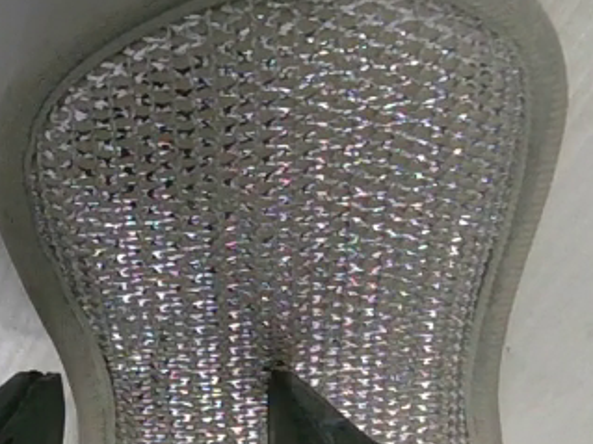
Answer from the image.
what depth is the spot at (237, 327) at Answer: 5.7 inches
Quick one: how much further out is the spot at (554, 32) than the spot at (313, 422)? Answer: 1.1 inches
What's the z-distance of the spot at (476, 199) from the camera? Answer: 5.7 inches
Tell me how far it is between the spot at (313, 422) and the spot at (274, 47). Answer: 2.2 inches
